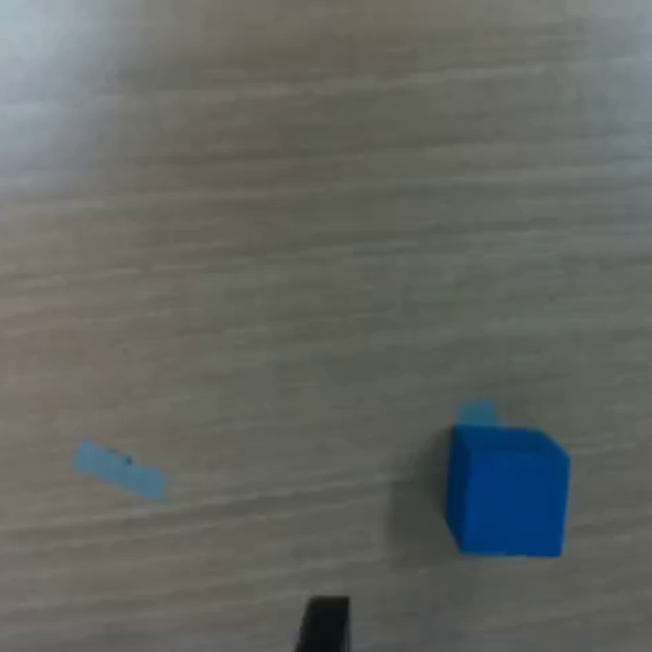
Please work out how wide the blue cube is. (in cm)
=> about 3.1cm
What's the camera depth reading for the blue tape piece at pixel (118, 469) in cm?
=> about 21.1cm
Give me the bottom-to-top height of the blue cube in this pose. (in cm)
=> about 2.8cm
